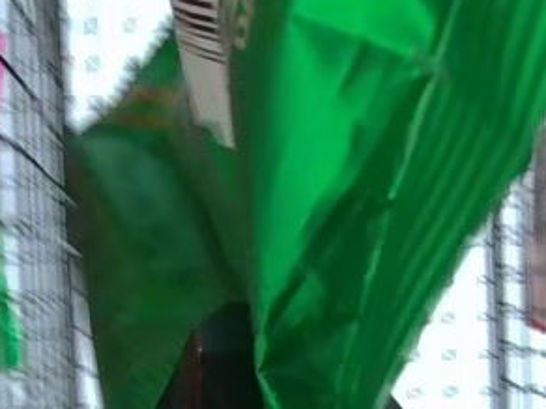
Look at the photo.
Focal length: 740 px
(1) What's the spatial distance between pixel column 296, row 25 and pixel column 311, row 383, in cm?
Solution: 3.1 cm
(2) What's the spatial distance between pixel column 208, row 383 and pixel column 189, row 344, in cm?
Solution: 0.6 cm
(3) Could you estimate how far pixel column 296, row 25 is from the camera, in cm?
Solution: 6.6 cm
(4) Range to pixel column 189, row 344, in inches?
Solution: 2.9 in
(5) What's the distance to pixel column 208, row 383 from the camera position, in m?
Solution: 0.068 m
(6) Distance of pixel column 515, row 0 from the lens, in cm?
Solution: 6.0 cm
